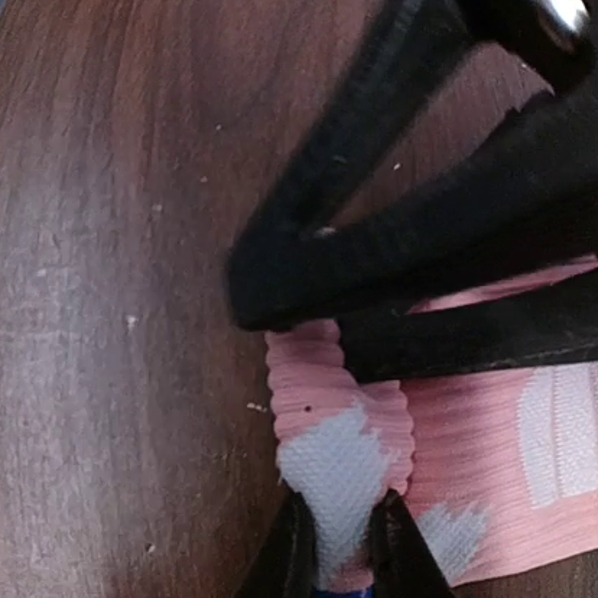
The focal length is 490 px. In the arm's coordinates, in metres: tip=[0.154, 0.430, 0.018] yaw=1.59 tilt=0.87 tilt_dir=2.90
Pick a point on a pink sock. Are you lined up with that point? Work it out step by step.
Pink sock: at (525, 468)
Spot straight below the gripper: (343, 510)
Offset right in the picture ≈ 0.046 m
Offset up in the picture ≈ 0.005 m
Picture right, in the arm's axes = (cos(yaw), sin(yaw)) = (cos(1.59), sin(1.59)) = (-0.019, 1.000)
Picture up, in the arm's axes = (-sin(yaw), cos(yaw)) = (-1.000, -0.019)
Move = offset right · picture right + offset up · picture up = 0.046 · (-0.019, 1.000) + 0.005 · (-1.000, -0.019) = (-0.006, 0.046) m
Target = tip + move = (0.154, 0.430) + (-0.006, 0.046) = (0.148, 0.476) m
Distance to move = √((-0.006)² + 0.046²) = 0.046 m
Lined up (within 0.02 m)? 0.046 ≥ 0.02, so no
